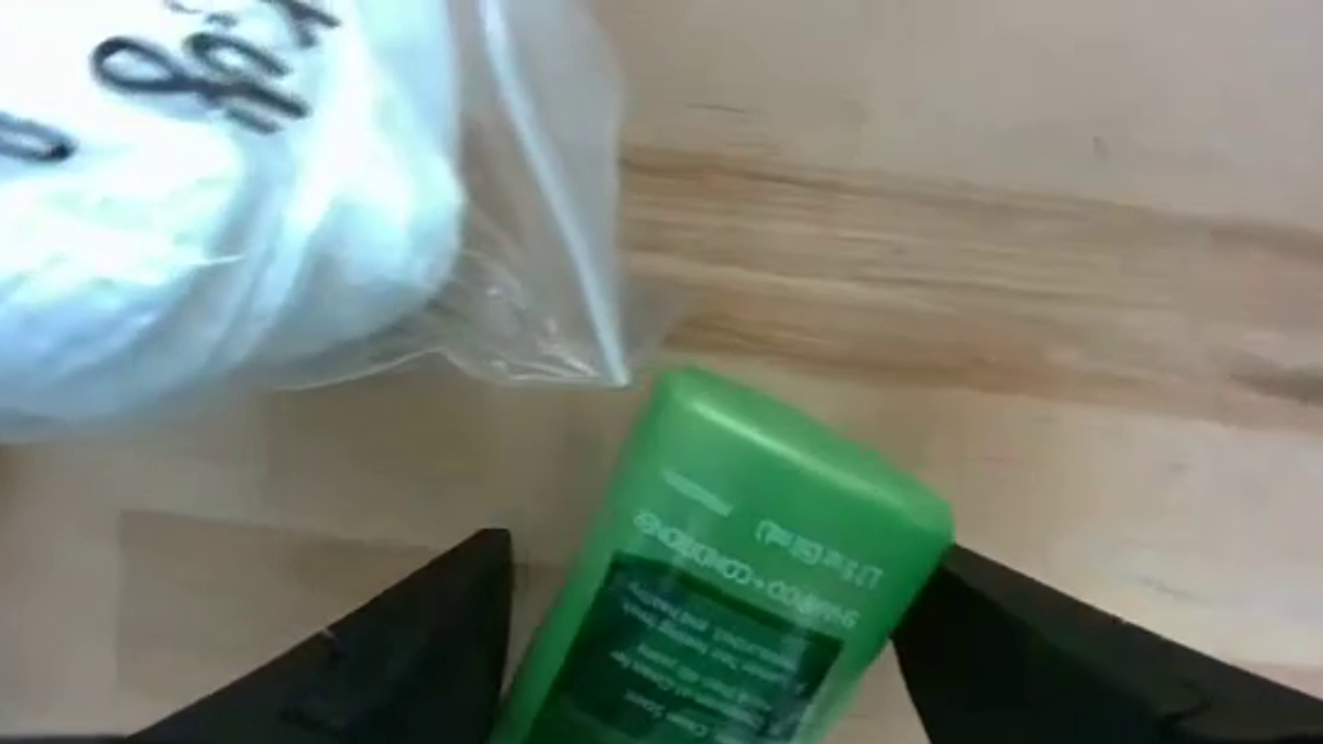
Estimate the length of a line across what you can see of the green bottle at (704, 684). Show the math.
Real span: about 3.1 cm
Edges: (552, 609), (815, 740)
Span in the image = sqrt((815 - 552)^2 + (740 - 609)^2) = 294 px
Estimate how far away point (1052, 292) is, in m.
0.10
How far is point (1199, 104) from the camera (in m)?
0.09
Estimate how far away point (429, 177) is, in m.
0.07
